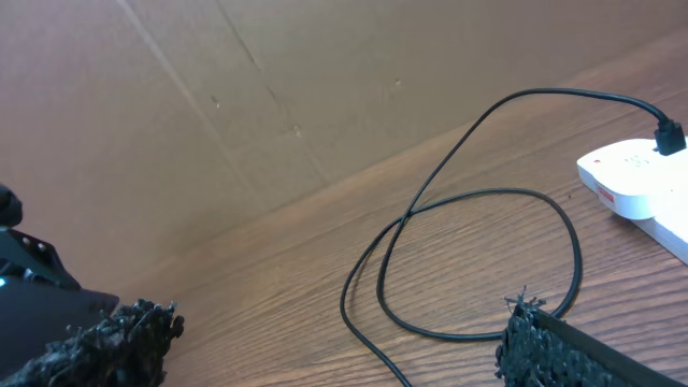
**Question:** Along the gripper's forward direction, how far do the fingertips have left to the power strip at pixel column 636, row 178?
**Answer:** The power strip at pixel column 636, row 178: 0.161 meters.

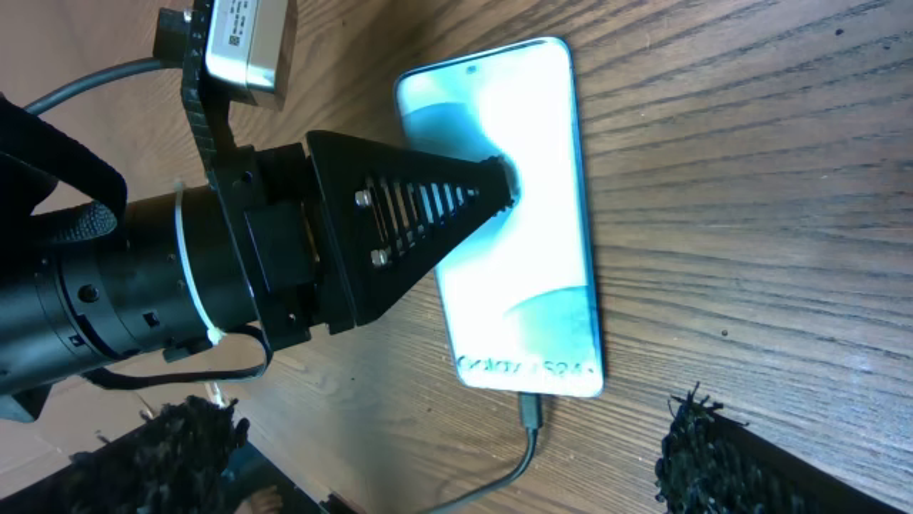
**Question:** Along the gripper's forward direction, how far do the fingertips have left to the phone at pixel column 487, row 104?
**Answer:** The phone at pixel column 487, row 104: 0.135 meters.

